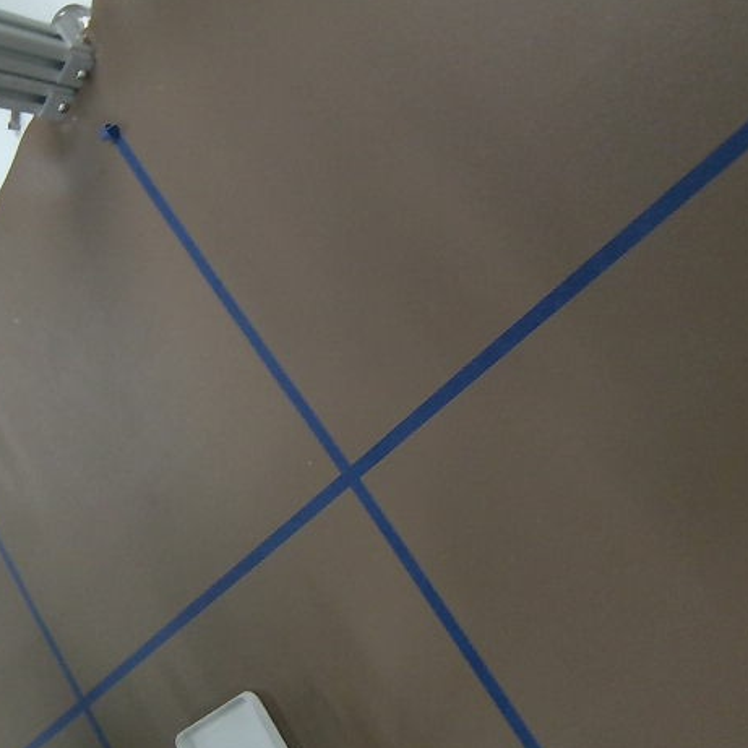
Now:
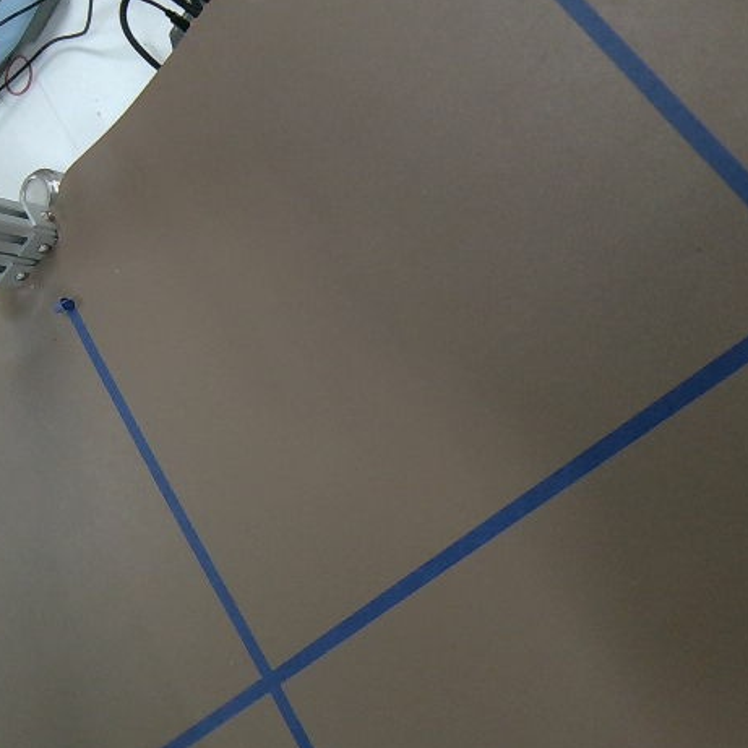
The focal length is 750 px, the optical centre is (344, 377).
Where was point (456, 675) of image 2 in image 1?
[538, 442]
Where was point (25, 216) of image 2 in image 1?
[60, 38]
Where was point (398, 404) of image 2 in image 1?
[464, 177]
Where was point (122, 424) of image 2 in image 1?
[180, 245]
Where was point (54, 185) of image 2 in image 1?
[84, 20]
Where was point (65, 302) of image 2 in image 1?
[110, 128]
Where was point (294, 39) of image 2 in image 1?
out of view
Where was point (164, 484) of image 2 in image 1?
[228, 299]
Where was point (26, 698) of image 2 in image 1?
[113, 526]
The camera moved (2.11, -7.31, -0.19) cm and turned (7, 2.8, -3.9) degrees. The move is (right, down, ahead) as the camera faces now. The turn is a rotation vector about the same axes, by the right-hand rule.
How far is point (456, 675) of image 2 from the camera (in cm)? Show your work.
In image 1: (538, 442)
Lens distortion: small
Without the rotation = (538, 442) rotated by (-7, -2.8, 3.9) degrees = (495, 546)
Parallax in y = 546 - 675 = -129 px
Pixels from centre = 546 - 377 = 169 px
Depth = (focal length * move down - pixels from centre * move ahead) / parallax = (750 * (-7.31) - 169 * (-0.19)) / (-129) = (-5482.5 - (-32.11)) / (-129) = -5450.39 / (-129) = 42.3 cm
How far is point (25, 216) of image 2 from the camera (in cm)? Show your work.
In image 1: (60, 38)
Lens distortion: small
Without the rotation = (60, 38) rotated by (-7, -2.8, 3.9) degrees = (52, 119)
Parallax in y = 119 - 216 = -97 px
Pixels from centre = 119 - 377 = -258 px
Depth = (focal length * move down - pixels from centre * move ahead) / parallax = (750 * (-7.31) - (-258) * (-0.19)) / (-97) = (-5482.5 - 49.02) / (-97) = -5531.52 / (-97) = 57.0 cm
